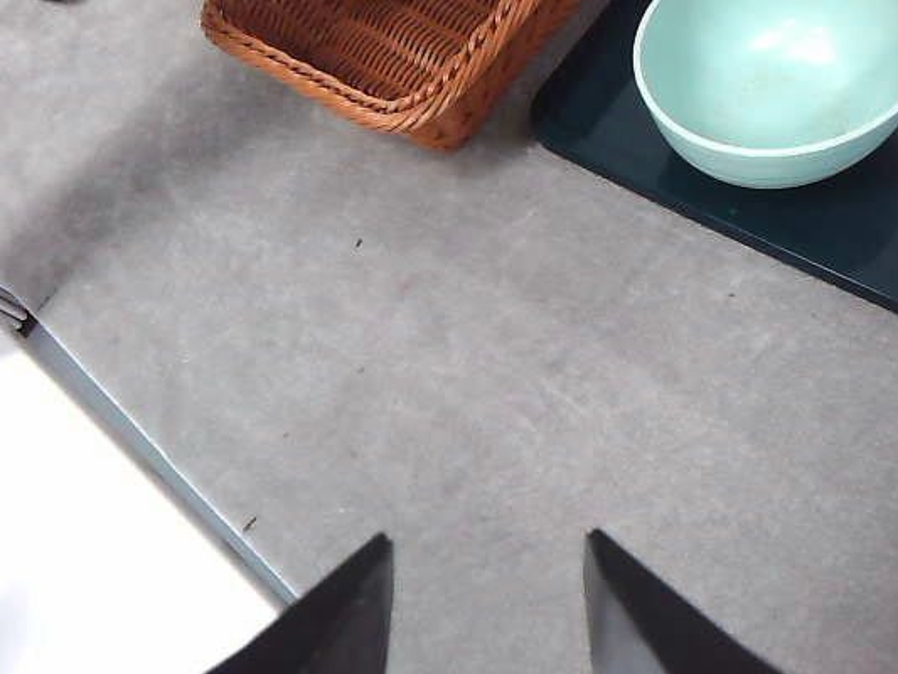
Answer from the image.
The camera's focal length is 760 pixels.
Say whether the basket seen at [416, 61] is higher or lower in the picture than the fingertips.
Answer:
Higher
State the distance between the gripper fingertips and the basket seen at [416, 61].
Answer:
38.1 cm
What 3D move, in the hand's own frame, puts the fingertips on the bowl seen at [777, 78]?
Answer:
Right: 13.8 cm, up: 7.2 cm, forward: 28.4 cm
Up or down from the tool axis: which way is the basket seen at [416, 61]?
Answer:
Up
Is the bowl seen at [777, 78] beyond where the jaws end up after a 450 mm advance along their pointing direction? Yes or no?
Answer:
No
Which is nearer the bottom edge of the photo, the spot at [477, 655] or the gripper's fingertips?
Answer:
The spot at [477, 655]
